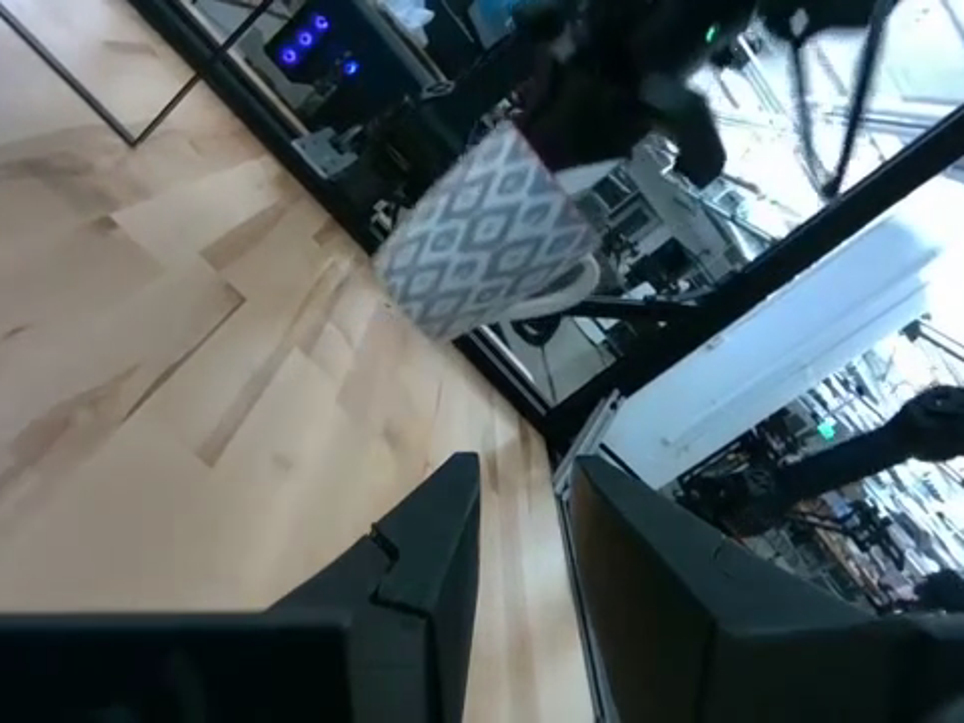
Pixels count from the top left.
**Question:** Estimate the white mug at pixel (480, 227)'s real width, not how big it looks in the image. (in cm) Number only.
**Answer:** 10.2

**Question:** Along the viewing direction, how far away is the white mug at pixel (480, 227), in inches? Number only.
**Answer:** 12.7

